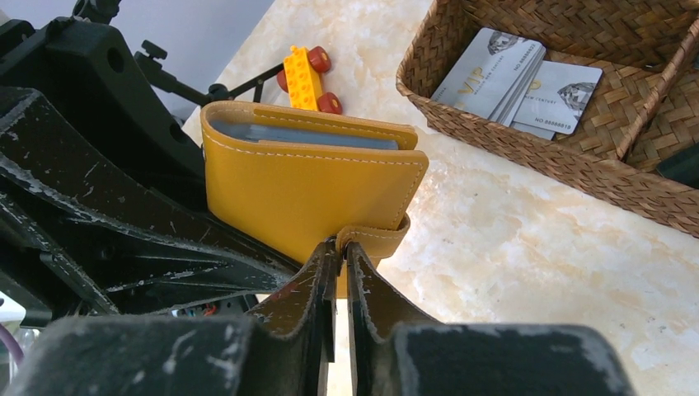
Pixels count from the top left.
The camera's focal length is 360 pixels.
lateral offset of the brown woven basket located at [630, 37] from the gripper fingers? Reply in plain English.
Lining my fingers up with the brown woven basket takes a sideways move of 7.2 in to the right.
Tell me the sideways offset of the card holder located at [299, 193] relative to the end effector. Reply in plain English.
Centering the tool tip on the card holder calls for a sideways translation of 0.5 in to the left.
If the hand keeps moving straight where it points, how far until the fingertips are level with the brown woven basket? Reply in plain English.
Depth-wise, along the approach, the brown woven basket lies in front of the fingers by 5.7 in.
